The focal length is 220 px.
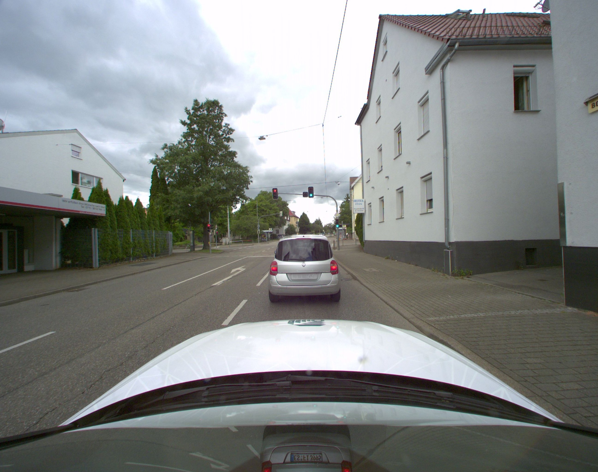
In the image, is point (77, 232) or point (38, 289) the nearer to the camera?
point (38, 289)

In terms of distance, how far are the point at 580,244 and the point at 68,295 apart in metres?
12.5

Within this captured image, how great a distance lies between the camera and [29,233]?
11.9 m

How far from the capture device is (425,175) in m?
8.65

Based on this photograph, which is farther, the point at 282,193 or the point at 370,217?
the point at 282,193

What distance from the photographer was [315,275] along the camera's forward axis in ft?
15.9

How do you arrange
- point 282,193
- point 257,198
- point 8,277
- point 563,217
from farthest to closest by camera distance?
point 257,198
point 282,193
point 8,277
point 563,217

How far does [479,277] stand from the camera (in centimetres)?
651

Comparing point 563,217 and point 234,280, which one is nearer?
point 563,217

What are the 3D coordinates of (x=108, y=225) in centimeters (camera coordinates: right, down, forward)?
(-1122, -55, 1291)

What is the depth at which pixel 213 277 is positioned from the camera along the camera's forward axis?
29.1 feet

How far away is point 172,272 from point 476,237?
12624 mm

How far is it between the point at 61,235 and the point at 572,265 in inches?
773

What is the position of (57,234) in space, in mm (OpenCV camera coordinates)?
(-13163, -19, 11987)

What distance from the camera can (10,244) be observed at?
11.1 meters

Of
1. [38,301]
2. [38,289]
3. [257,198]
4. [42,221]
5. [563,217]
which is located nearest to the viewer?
[563,217]

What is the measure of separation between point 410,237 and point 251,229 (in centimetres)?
4196

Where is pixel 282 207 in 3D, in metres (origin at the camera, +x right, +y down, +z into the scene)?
(-6.58, -8.37, 69.39)

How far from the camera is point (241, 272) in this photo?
9.73 meters

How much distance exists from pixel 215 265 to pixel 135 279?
13.0 feet

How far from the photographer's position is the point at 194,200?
22808mm

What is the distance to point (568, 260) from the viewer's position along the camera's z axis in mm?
3933

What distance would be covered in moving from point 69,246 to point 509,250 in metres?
20.1
